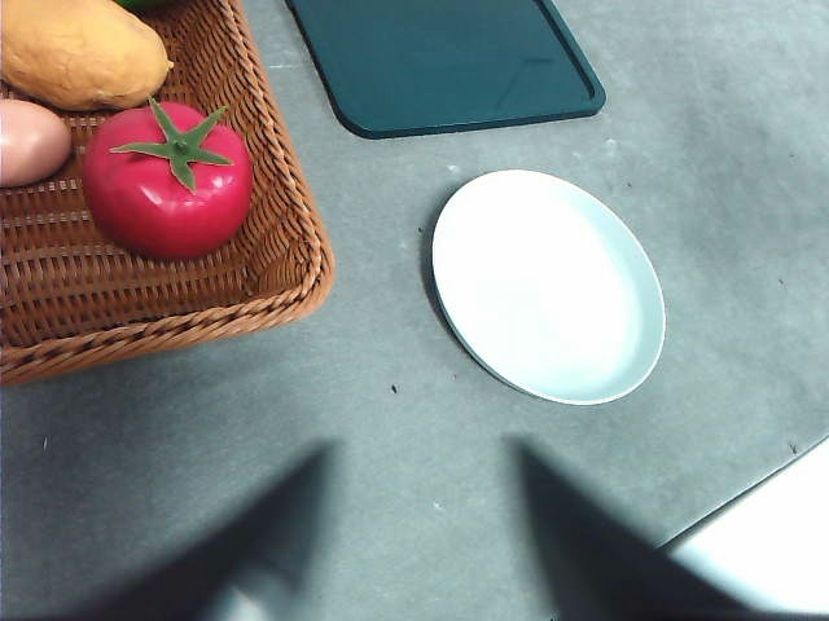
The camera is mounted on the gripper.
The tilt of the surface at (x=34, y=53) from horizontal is 57°.
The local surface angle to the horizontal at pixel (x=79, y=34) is 24°.
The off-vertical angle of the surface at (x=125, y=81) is 23°.
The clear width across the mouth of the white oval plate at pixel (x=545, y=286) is 174 millimeters.
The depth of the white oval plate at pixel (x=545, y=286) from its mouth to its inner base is 13 millimeters.
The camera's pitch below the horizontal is 58°.
